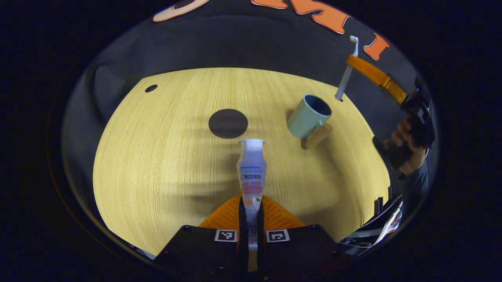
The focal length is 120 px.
the wooden counter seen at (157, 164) depth (from camera) - 18.7 centimetres.
width of the dark round coaster in scene - 8.9 centimetres.
